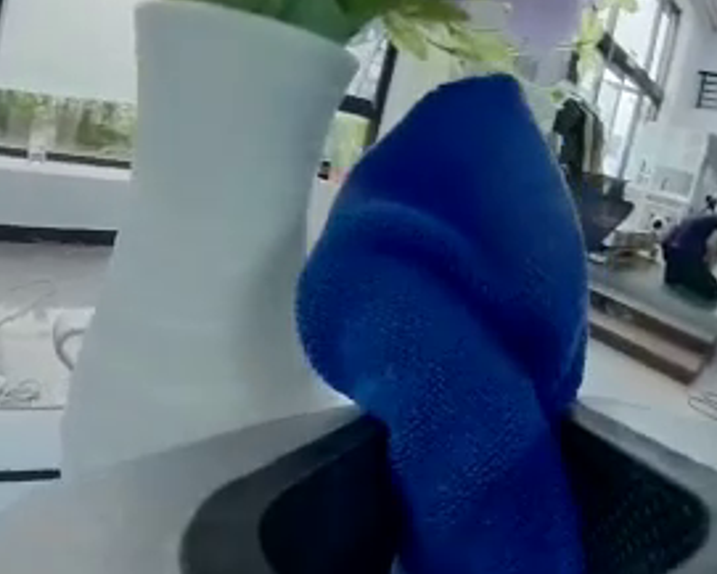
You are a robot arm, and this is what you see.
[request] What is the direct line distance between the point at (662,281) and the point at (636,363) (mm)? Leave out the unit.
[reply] 1368
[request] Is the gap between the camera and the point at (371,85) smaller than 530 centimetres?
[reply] Yes
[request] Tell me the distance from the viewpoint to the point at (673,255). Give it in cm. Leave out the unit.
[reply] 260.4
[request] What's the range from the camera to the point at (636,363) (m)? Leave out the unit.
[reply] 1.991
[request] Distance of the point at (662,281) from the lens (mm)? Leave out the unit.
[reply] 2803
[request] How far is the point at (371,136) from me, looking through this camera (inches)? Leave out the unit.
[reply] 120.3
